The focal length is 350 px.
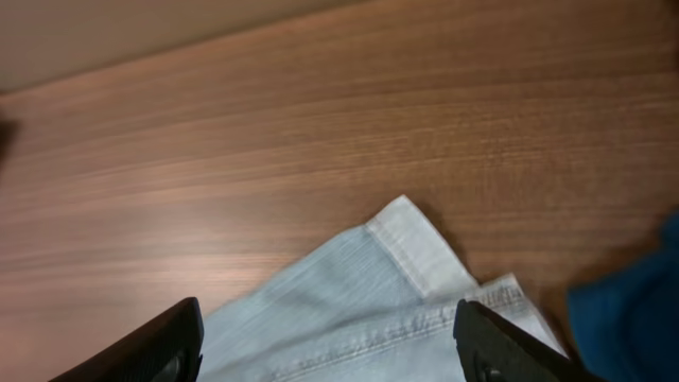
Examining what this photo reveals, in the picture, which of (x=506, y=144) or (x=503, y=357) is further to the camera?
(x=506, y=144)

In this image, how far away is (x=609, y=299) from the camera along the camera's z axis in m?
0.187

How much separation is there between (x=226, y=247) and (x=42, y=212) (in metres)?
0.240

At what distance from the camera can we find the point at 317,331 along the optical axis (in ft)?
0.811

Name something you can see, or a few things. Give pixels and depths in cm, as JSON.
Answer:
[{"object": "navy shirt", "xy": [637, 302], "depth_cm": 18.0}]

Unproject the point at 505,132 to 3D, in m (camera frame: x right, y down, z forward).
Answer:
(0.123, -0.042, 0.248)

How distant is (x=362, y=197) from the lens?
267 millimetres

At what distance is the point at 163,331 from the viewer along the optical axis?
73 millimetres

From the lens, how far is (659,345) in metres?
0.174

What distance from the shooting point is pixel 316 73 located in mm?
312

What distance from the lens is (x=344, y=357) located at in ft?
0.776

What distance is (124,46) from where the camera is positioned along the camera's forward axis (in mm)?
378

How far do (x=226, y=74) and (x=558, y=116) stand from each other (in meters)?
0.294

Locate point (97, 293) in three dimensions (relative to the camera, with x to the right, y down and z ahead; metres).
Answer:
(-0.221, 0.096, 0.315)

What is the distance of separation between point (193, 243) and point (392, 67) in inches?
9.01

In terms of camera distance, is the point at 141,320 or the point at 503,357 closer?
the point at 503,357

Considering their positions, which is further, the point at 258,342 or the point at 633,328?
the point at 258,342

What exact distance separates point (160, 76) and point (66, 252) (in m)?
0.204
